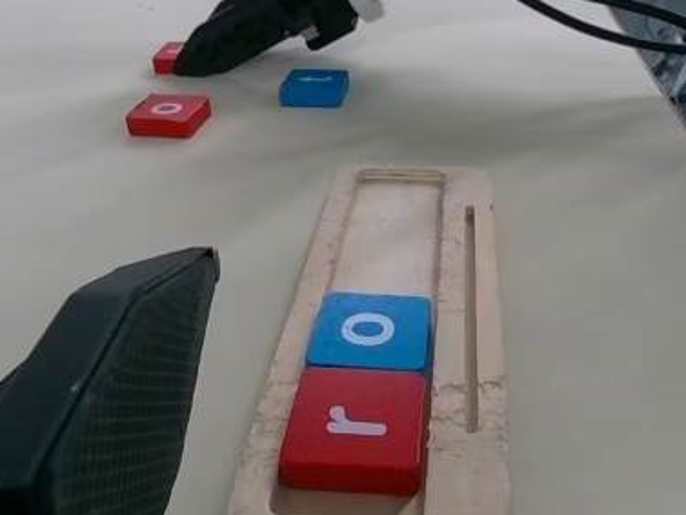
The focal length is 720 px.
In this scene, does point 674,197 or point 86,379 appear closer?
point 86,379

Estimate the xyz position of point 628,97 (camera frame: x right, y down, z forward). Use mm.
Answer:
(142, -79, 341)

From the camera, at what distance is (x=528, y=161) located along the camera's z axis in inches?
11.35

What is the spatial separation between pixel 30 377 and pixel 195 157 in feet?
0.812

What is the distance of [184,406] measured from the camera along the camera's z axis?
90mm

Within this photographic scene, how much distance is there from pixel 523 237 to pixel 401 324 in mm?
74

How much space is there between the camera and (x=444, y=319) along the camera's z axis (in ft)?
0.636

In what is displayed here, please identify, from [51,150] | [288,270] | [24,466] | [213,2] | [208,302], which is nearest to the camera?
[24,466]

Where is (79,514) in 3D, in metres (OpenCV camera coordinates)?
(-0.022, 0.022, 0.063)

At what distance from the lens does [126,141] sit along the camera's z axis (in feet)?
1.060

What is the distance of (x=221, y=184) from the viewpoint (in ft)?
0.932

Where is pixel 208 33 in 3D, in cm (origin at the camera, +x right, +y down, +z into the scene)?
(-6.8, -11.5, 37.0)

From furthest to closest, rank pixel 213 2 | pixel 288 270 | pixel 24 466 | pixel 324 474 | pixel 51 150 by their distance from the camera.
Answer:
pixel 213 2, pixel 51 150, pixel 288 270, pixel 324 474, pixel 24 466

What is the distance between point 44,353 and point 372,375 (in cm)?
11.0

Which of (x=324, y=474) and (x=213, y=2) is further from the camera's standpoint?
(x=213, y=2)

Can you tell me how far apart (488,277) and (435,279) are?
0.016 metres

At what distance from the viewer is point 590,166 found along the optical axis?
0.283m

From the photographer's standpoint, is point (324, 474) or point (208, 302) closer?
point (208, 302)

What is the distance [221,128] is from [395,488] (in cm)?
21.9

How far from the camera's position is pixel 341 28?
0.364 m

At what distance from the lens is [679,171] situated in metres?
0.275

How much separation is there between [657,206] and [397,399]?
5.77 inches

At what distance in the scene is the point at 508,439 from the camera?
0.550ft
